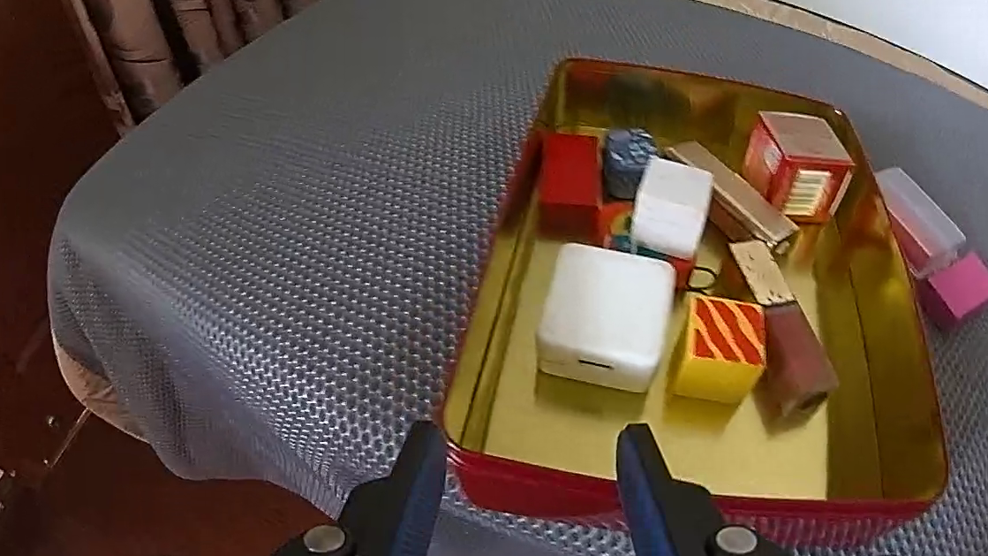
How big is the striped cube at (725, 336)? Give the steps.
Physical size ≈ 4.1 cm
Edge pixels: (711, 402), (734, 300)
Apparent size = √((734 − 711)² + (402 − 300)²) = 105 px
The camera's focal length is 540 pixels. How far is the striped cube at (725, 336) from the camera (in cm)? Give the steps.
Distance from the camera = focal length × physical size / apparent size = 540 × 4.1 / 105 = 21.1 cm
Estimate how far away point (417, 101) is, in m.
0.344
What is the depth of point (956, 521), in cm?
16.2
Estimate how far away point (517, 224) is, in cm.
24.2
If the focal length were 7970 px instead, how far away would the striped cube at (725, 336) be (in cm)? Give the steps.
Distance from the camera = focal length × physical size / apparent size = 7970 × 4.1 / 105 = 311.2 cm
